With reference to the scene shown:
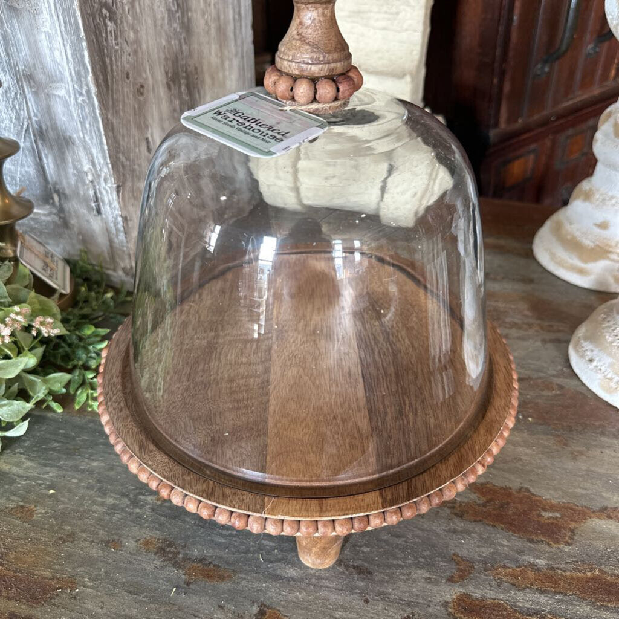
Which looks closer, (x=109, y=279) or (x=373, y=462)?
(x=373, y=462)

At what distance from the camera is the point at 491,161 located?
4.75 feet

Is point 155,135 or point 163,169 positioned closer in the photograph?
point 163,169

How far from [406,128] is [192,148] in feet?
0.72

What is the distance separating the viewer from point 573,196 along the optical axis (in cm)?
112

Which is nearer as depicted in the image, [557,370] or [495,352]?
[495,352]

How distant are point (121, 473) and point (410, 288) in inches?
16.9

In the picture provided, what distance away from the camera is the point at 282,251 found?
0.74 meters

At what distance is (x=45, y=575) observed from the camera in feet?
2.27

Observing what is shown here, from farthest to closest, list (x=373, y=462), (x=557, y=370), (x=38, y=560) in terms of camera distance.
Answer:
(x=557, y=370)
(x=38, y=560)
(x=373, y=462)

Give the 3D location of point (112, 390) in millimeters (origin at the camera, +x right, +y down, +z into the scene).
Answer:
(-206, 85, 670)

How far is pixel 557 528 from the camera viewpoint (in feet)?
2.46

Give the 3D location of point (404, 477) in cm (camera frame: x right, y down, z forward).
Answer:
(9, 15, 59)

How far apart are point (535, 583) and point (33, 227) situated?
0.91 m

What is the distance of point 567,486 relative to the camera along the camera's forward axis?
2.62 feet

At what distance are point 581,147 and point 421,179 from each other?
113cm

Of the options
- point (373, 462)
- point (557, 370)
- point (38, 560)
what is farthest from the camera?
point (557, 370)

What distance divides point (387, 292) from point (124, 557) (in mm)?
417

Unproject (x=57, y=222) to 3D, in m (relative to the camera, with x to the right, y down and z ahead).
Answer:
(-0.41, -0.14, 1.05)

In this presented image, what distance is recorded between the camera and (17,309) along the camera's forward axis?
789mm

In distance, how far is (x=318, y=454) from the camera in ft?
2.03

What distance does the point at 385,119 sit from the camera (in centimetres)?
65

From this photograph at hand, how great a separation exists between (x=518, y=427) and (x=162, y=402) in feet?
1.61
